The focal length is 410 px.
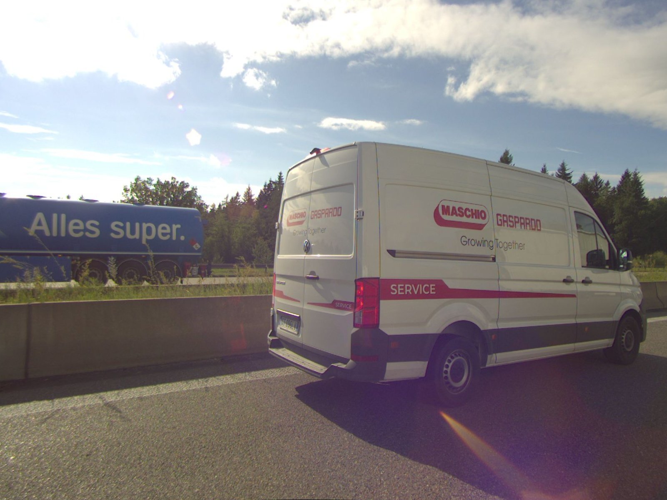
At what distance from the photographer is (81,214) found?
14509 mm

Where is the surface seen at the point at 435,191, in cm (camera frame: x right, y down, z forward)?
(102, -56, 420)

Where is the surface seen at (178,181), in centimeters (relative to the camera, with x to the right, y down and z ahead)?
(-2394, -1017, 6202)

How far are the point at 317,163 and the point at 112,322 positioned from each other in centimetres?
378

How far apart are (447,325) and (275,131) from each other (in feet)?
7.95

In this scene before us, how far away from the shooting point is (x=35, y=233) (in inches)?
540

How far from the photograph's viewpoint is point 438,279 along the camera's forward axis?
160 inches

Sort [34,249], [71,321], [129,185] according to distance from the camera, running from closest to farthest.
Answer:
1. [71,321]
2. [34,249]
3. [129,185]

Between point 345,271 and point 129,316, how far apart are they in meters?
3.58

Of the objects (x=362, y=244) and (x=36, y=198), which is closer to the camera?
(x=362, y=244)

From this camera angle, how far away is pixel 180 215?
54.6 ft

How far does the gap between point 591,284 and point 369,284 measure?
3.87 meters

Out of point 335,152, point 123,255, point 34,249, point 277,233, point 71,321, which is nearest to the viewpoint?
point 277,233

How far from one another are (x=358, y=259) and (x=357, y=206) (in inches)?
17.7

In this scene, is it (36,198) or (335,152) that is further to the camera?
(36,198)

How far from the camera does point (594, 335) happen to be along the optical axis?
5.75 m

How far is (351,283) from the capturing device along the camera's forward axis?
3.49 meters

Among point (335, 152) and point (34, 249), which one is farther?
point (34, 249)

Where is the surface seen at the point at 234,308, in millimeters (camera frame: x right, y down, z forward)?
(-852, 480, 3491)

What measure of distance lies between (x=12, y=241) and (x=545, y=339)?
15.9 m

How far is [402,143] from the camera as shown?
4.04 meters

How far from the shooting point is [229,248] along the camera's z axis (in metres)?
3.68

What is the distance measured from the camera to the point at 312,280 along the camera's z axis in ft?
10.9
